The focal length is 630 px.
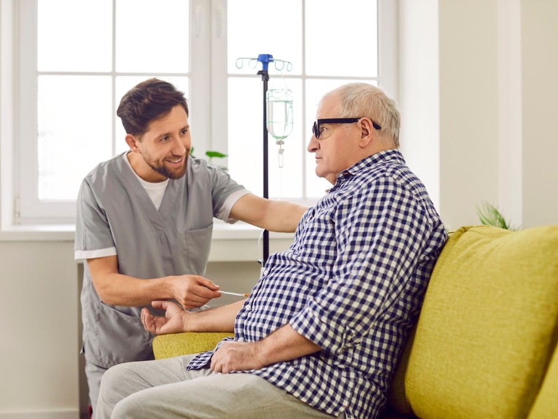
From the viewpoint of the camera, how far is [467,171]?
8.70 feet

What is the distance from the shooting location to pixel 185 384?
136 cm

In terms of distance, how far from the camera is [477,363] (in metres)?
1.20

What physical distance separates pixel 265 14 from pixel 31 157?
4.18ft

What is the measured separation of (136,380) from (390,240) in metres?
0.77

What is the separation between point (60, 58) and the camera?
2.88m

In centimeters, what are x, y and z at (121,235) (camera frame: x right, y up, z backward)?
(-54, -9, -213)

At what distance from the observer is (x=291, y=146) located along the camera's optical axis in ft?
9.84

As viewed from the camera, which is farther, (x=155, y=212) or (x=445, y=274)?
(x=155, y=212)

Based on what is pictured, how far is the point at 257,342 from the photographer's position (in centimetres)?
147

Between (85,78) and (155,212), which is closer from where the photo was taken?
(155,212)

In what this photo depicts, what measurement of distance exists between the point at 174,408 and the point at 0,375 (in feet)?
5.41

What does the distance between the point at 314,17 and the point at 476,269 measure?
201 centimetres

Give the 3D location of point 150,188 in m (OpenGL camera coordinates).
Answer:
(-0.45, 0.08, -2.20)

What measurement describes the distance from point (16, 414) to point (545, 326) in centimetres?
227

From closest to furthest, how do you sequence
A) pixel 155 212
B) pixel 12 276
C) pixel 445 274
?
pixel 445 274 → pixel 155 212 → pixel 12 276

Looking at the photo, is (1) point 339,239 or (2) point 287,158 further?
(2) point 287,158

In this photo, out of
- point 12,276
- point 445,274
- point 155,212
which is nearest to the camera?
point 445,274

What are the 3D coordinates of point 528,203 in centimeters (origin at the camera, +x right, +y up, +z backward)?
(101, 2, -254)

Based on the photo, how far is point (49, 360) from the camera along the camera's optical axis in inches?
104

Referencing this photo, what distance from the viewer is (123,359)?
218cm

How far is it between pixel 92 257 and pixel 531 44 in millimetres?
1887

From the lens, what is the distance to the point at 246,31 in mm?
2972
